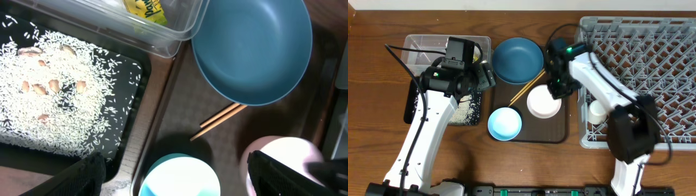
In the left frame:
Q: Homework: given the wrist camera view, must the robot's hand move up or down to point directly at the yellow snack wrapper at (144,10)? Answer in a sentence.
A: As shown by the wrist cam, the gripper reaches the yellow snack wrapper at (144,10) in aim by moving up.
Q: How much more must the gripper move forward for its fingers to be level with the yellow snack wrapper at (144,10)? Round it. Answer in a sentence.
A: The forward offset of the yellow snack wrapper at (144,10) from the gripper's fingertips along the tool axis is 20 centimeters.
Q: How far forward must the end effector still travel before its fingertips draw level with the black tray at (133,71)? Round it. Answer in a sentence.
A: Along the tool axis, the black tray at (133,71) sits beyond the tool tip by 19 centimeters.
